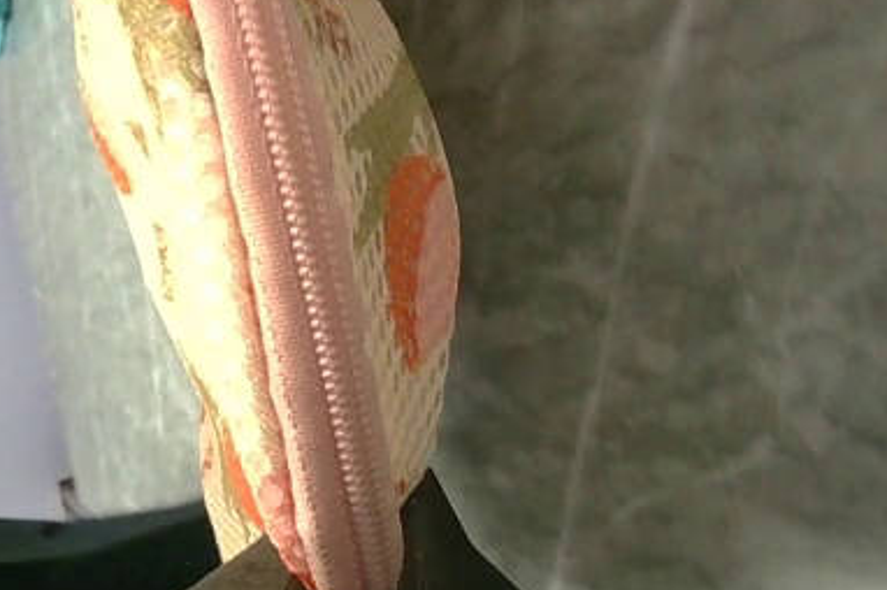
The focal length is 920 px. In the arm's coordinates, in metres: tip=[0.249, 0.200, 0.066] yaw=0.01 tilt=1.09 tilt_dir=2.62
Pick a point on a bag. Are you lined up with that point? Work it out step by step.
Bag: at (263, 126)
Spot straight below the gripper: (628, 409)
Error right in the picture: about 0.025 m, ignoring height (the point only appears left of the landing spot because of the viewpoint)
Error up in the picture: about 0.063 m
Picture right, in the arm's axes = (cos(yaw), sin(yaw)) = (cos(0.01), sin(0.01)) = (1.000, 0.010)
Picture up, in the arm's axes = (-sin(yaw), cos(yaw)) = (-0.010, 1.000)
Move = error right * picture right + error up * picture up = 0.025 * (1.000, 0.010) + 0.063 * (-0.010, 1.000) = (0.024, 0.063) m
New position = tip + move = (0.249, 0.200) + (0.024, 0.063) = (0.273, 0.263) m
Distance to move = sqrt(0.024^2 + 0.063^2) = 0.067 m
Lined up (within 0.02 m)? 0.067 >= 0.02, so no
